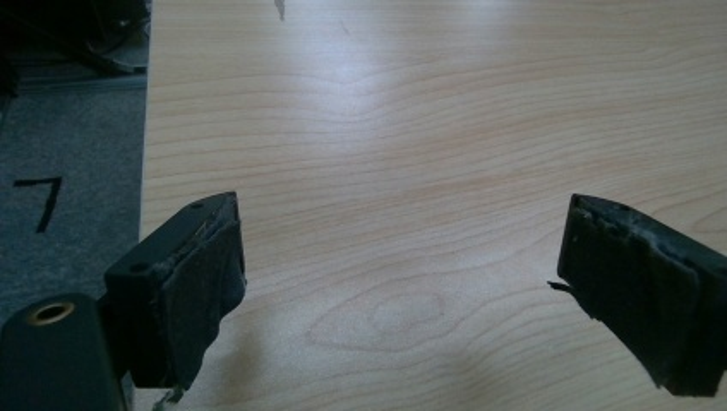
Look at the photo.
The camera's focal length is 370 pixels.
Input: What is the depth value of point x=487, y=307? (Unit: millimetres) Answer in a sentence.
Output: From the lens, point x=487, y=307 is about 123 mm away.
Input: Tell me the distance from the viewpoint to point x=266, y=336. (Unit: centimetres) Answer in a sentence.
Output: The camera is separated from point x=266, y=336 by 10.9 cm.
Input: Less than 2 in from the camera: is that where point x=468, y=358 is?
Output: Nope
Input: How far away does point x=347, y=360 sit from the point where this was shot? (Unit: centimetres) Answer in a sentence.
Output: Along the camera's viewing axis, point x=347, y=360 is 10.8 cm out.
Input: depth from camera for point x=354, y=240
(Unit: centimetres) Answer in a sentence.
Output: Seen from the camera, point x=354, y=240 lies at a depth of 13.3 cm.
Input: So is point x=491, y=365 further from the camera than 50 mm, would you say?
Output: Yep
